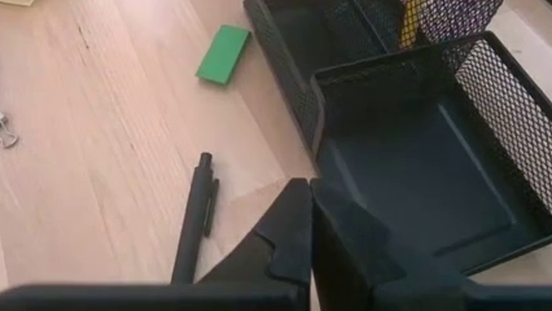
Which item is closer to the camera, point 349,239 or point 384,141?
point 349,239

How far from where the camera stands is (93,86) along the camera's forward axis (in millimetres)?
249

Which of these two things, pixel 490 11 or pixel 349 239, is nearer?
pixel 349 239

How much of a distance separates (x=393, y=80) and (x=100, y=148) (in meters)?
0.162

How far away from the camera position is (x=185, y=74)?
25.7 centimetres

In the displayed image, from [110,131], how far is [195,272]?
0.093 metres

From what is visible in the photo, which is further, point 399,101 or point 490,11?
point 399,101

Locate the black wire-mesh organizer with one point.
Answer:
(428, 147)

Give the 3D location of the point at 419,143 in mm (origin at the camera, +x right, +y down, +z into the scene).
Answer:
(82, -7, 241)

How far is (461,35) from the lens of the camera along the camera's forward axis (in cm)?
21.6

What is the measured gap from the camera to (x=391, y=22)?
234mm

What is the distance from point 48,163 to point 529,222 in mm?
254

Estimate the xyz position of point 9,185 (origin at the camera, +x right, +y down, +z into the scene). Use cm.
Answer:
(-13.8, 1.6, 21.7)

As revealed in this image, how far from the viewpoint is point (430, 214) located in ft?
0.726

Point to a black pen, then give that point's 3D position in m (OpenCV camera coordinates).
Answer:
[191, 211], at (-0.042, 0.028, 0.212)

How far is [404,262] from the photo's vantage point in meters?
0.066

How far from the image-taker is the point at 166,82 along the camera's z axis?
25.3 centimetres

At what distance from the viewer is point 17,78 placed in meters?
0.248

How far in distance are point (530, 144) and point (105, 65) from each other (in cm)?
24.3
